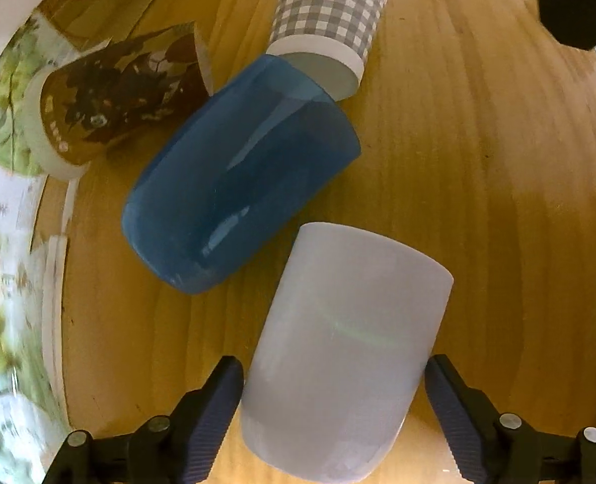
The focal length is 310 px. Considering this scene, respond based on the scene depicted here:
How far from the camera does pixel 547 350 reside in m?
0.126

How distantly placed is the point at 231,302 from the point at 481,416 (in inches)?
5.16

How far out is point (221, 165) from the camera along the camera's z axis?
0.373 ft

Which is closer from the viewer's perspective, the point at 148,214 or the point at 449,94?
the point at 148,214

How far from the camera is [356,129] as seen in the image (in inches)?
6.61

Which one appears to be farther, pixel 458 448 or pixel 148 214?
pixel 148 214

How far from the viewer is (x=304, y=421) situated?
0.283 feet

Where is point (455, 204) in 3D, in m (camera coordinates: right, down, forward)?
(0.084, -0.022, 0.151)

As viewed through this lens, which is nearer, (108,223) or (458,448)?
(458,448)

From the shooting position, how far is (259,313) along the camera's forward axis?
0.158m

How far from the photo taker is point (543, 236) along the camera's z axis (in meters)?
0.138

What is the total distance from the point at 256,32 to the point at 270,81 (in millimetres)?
132

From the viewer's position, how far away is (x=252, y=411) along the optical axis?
0.097 meters

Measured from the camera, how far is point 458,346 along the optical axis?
137 millimetres

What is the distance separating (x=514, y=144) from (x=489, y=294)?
9.6 cm

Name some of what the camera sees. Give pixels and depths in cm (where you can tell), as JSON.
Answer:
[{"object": "wooden table", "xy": [506, 194], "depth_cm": 14.7}, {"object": "white cup", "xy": [345, 360], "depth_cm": 8.8}, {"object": "brown printed cup", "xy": [115, 98], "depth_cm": 14.0}, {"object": "blue cup", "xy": [241, 185], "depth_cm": 11.7}, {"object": "checked paper cup", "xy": [330, 9]}]

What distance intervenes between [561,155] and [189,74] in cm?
23.4

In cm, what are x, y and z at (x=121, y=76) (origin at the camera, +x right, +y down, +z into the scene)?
(-10.0, -9.5, 13.5)
